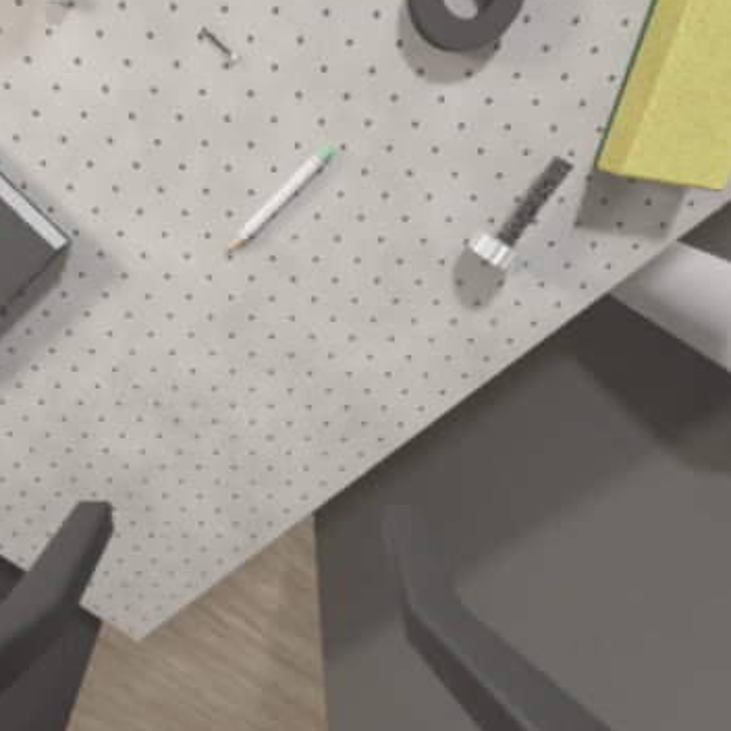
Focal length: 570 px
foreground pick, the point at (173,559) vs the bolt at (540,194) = the bolt at (540,194)
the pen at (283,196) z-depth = 0.369 m
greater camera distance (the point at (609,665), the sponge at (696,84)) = the point at (609,665)
